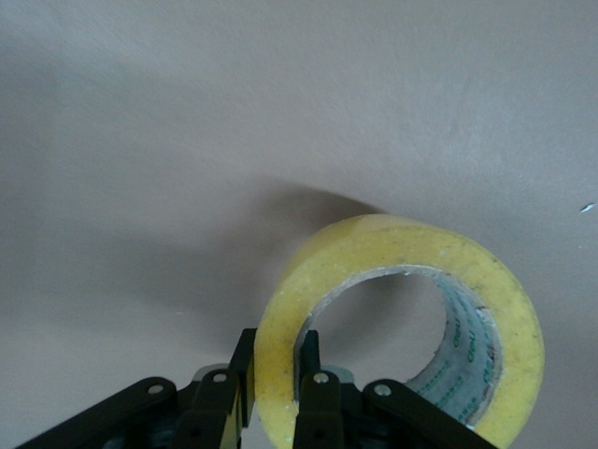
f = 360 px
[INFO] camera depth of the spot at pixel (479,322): 0.14 metres
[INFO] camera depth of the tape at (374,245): 0.13 metres
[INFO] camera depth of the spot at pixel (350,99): 0.18 metres
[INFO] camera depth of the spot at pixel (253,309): 0.21 metres
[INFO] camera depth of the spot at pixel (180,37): 0.17 metres
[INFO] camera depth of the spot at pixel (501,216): 0.21 metres
